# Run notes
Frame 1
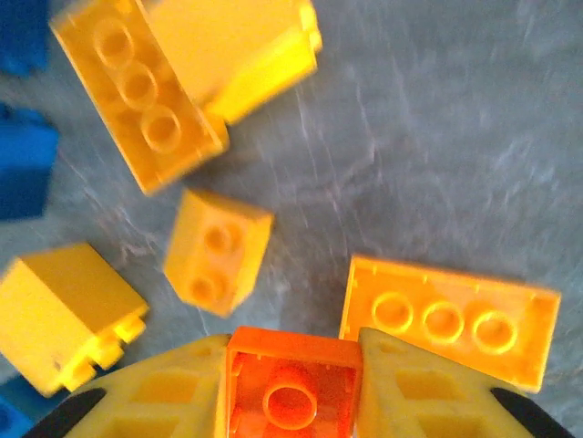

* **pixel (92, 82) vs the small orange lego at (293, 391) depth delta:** 3.3cm
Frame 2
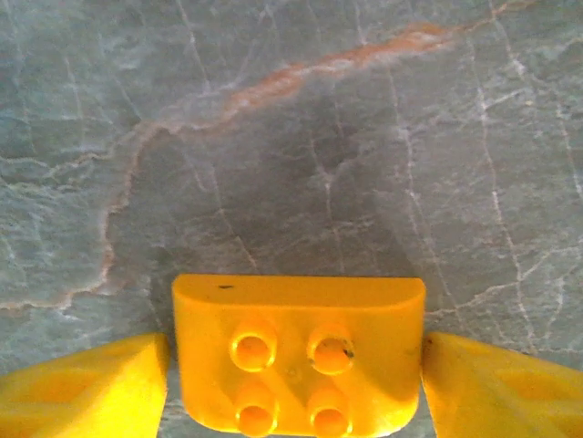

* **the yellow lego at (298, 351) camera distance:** 7.9cm
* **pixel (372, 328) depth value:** 7.8cm
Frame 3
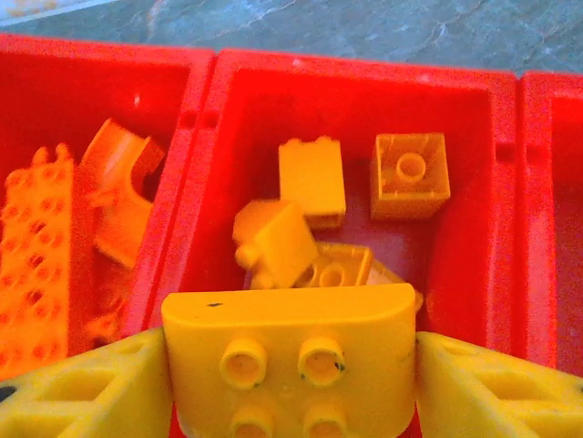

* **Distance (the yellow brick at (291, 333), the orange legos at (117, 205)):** 14.3cm
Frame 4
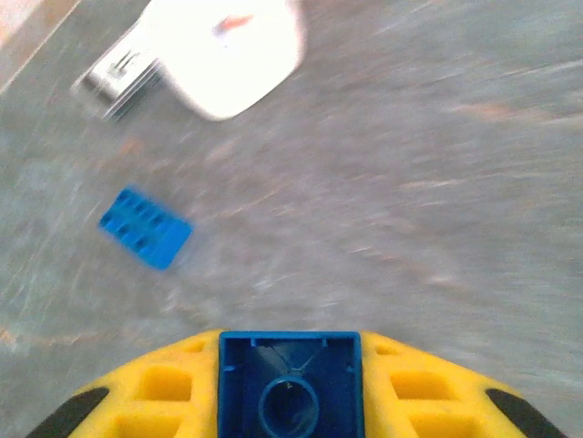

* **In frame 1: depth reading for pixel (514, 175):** 11.9cm
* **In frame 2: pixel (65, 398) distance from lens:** 7.2cm
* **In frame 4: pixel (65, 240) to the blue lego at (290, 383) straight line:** 23.8cm
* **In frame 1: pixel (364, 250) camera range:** 12.9cm
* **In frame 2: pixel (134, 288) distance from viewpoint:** 9.6cm
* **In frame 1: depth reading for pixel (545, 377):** 12.2cm
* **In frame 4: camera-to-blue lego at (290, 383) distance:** 7.1cm
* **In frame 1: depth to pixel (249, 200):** 13.5cm
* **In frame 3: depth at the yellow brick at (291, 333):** 7.8cm
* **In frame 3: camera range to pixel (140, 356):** 7.6cm
